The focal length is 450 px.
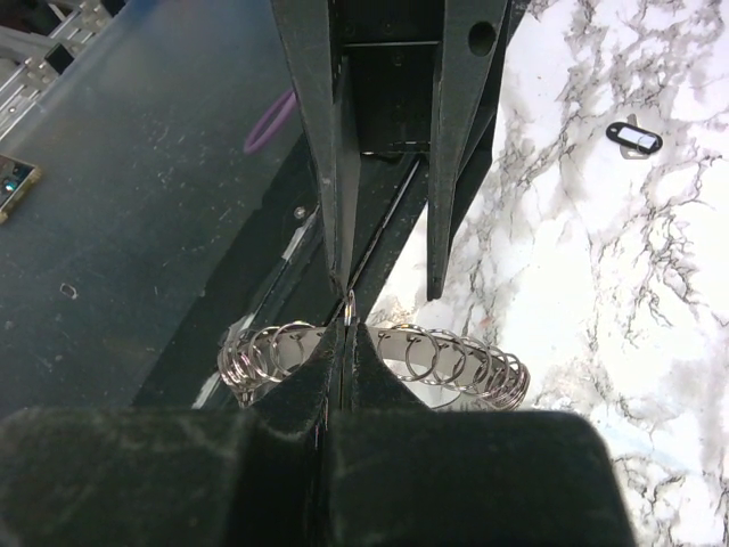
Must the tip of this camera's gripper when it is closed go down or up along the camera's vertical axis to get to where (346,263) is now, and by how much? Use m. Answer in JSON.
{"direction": "up", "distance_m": 0.024}

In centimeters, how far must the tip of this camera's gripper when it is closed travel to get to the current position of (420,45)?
10.8

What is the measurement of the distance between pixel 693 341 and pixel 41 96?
772mm

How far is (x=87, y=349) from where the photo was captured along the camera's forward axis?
411 millimetres

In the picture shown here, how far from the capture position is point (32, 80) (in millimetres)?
592

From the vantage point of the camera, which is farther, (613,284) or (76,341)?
(76,341)

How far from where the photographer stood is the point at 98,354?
0.41 meters

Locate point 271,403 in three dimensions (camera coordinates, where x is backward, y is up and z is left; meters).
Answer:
(-0.084, -0.024, 0.018)

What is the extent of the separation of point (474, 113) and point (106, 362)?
1.304 feet

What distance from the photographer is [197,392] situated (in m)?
0.37

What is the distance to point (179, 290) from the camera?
1.380ft

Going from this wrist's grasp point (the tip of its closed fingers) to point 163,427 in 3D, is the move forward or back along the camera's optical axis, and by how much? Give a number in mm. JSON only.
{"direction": "back", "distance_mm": 115}

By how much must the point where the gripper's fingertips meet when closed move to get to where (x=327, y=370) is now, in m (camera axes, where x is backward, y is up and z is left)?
(0.047, -0.002, 0.003)

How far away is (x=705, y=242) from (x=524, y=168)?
158 millimetres

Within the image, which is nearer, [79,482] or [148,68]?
[79,482]

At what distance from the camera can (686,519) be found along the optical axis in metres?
0.28

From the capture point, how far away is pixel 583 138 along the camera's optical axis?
419mm

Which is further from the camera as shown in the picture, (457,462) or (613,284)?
(613,284)

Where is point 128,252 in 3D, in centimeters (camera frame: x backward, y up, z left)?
(-45.0, 2.4, 24.2)

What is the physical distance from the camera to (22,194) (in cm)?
50.2

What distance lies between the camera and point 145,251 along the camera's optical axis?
17.60 inches

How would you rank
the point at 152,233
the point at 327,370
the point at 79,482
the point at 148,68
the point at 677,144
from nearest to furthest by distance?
the point at 79,482 < the point at 327,370 < the point at 677,144 < the point at 152,233 < the point at 148,68

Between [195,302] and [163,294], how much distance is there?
1.43 inches

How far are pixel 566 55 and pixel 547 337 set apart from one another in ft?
1.02

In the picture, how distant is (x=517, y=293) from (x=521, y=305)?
11 mm

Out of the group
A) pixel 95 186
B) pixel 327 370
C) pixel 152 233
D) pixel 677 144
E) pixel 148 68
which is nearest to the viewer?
pixel 327 370

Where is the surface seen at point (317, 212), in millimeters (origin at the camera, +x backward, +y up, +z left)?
(-438, 62, 49)
